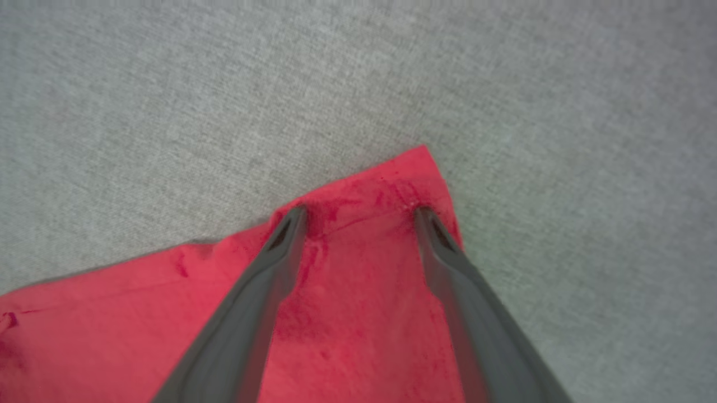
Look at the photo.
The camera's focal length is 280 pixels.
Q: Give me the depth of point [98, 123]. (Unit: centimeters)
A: 9.6
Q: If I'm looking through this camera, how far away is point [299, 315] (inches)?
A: 4.2
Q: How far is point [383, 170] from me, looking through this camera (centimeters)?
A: 9.6
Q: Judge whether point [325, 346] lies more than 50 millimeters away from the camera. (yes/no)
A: Yes
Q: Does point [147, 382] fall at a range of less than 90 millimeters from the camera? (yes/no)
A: No
